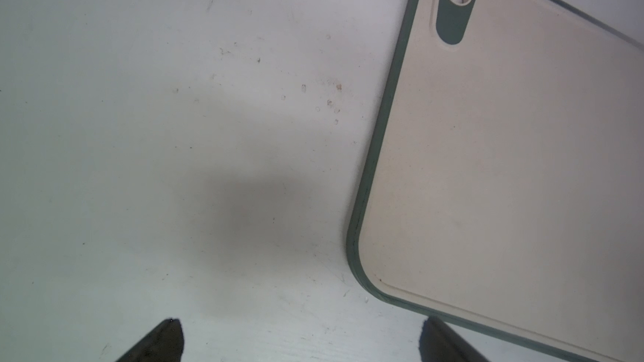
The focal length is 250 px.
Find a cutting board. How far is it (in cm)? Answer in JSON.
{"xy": [504, 230], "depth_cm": 19.4}
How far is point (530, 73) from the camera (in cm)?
21.4
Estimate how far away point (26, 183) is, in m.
0.148
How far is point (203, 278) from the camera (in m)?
0.159
